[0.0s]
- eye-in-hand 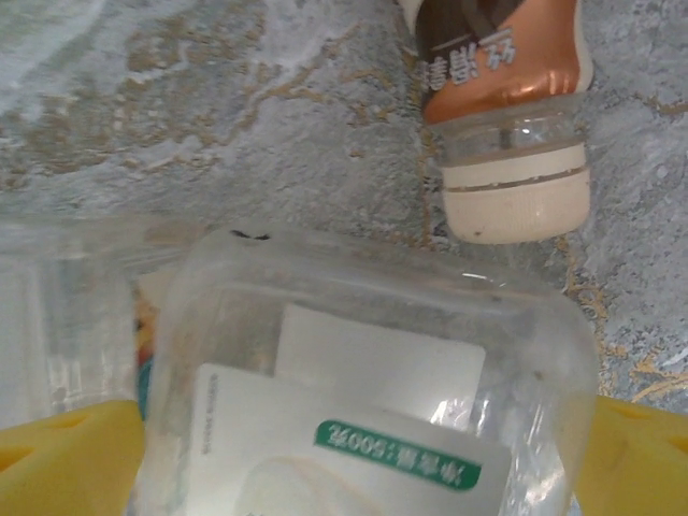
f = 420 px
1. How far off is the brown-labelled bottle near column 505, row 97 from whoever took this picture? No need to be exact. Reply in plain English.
Judging by eye, the brown-labelled bottle near column 505, row 97 is 3 inches from the camera.
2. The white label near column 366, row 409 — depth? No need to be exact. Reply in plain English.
The scene depth at the white label near column 366, row 409 is 3 inches.
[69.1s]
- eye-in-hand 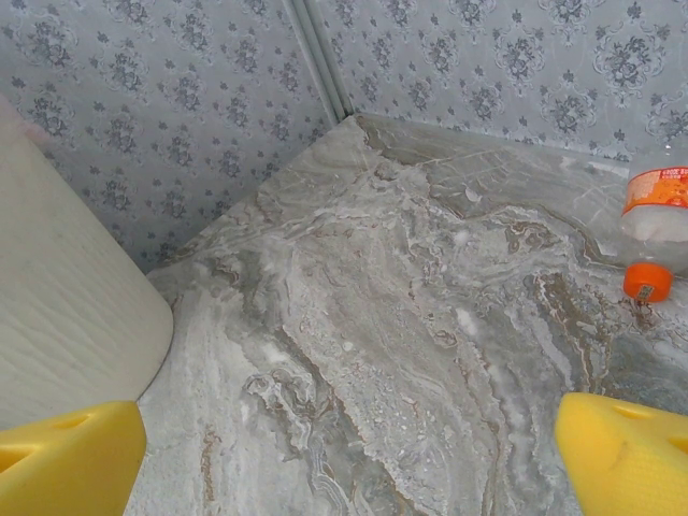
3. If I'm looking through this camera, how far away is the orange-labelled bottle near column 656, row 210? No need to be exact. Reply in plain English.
Looking through the camera, the orange-labelled bottle near column 656, row 210 is about 13 inches away.
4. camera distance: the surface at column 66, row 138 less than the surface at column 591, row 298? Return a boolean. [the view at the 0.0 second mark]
false
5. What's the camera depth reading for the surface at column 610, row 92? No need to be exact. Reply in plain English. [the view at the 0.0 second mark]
In camera coordinates, the surface at column 610, row 92 has a depth of 4 inches.
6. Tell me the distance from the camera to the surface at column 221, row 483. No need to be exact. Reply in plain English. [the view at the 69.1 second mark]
Measured from the camera, the surface at column 221, row 483 is 14 inches away.
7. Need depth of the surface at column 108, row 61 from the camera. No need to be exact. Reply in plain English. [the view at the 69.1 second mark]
The picture puts the surface at column 108, row 61 at a depth of 22 inches.
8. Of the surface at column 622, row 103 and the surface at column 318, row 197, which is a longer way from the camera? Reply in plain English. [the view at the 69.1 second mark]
Of the surface at column 622, row 103 and the surface at column 318, row 197, the one farther from the camera is the surface at column 318, row 197.
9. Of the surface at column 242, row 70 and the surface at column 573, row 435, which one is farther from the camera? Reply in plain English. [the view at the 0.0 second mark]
Of the surface at column 573, row 435 and the surface at column 242, row 70, the one farther from the camera is the surface at column 242, row 70.
